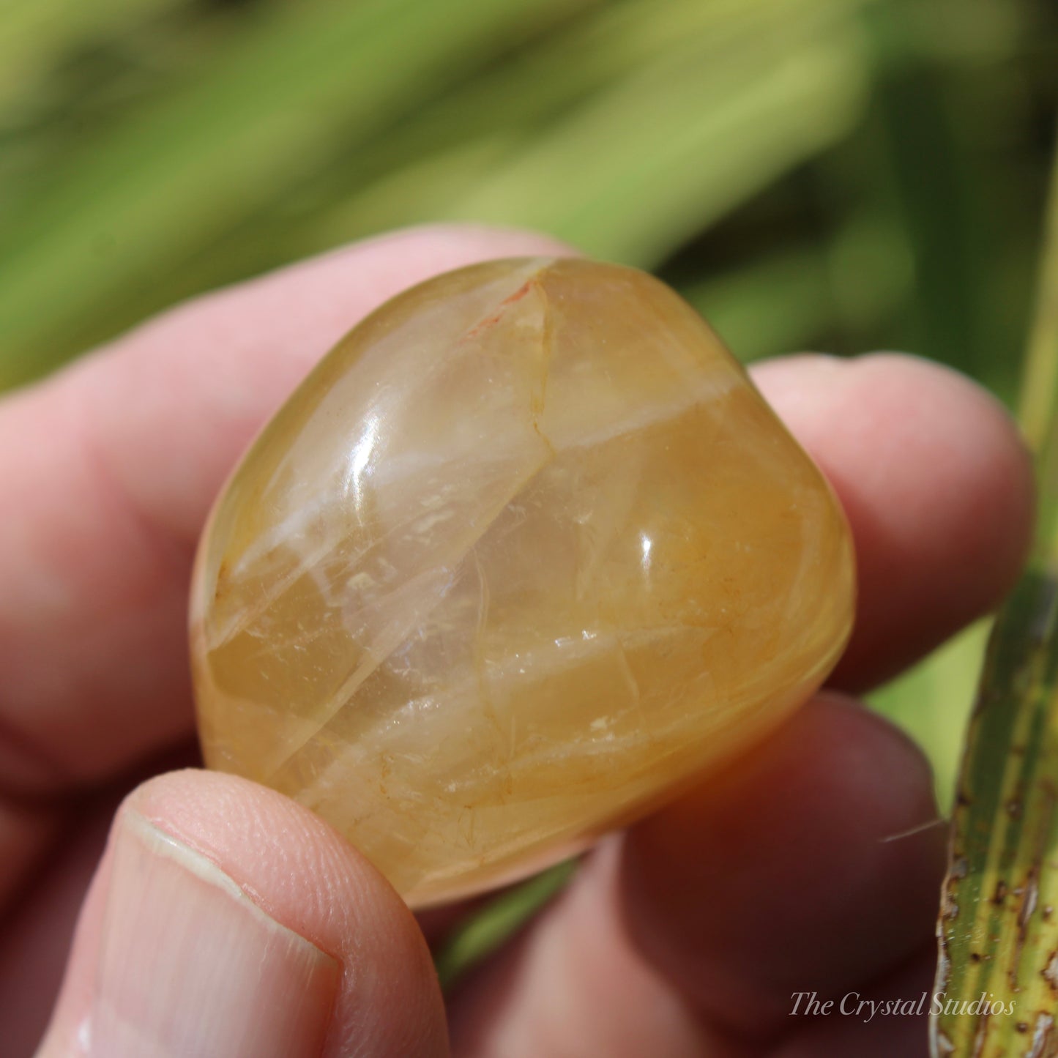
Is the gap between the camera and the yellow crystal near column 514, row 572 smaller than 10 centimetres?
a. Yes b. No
a

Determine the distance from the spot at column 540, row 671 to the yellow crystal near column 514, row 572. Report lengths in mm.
5 millimetres

